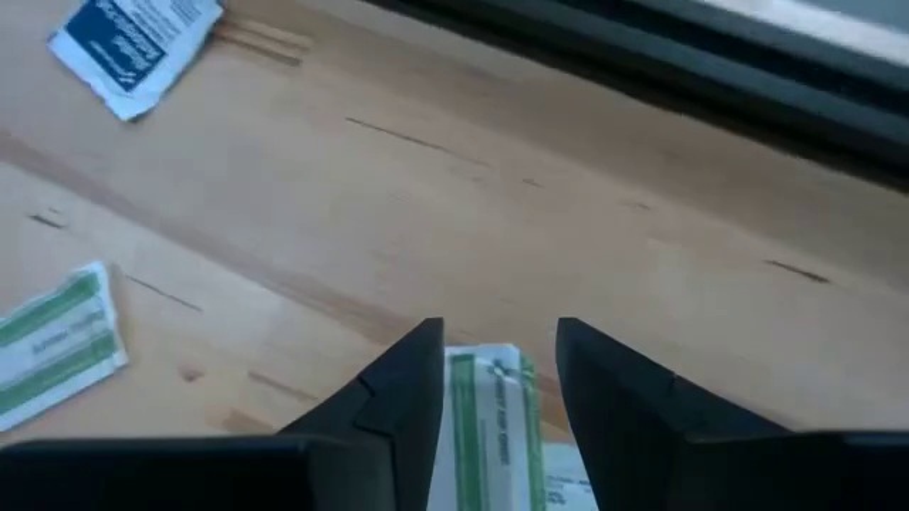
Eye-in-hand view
For the fingers to point straight at the small white packet near (128, 41), how much horizontal and vertical travel is needed?
Options: right 12.3 centimeters, down 7.0 centimeters | left 12.3 centimeters, down 7.0 centimeters | right 12.3 centimeters, up 7.0 centimeters | left 12.3 centimeters, up 7.0 centimeters
left 12.3 centimeters, up 7.0 centimeters
Left/right offset of the white printed packet near (61, 342) with respect to the end effector?
Options: left 13.7 centimeters | right 13.7 centimeters
left 13.7 centimeters
5.1 centimeters forward along the gripper axis — would that still leave it short of the small white packet near (128, 41)?
Options: Yes | No
Yes
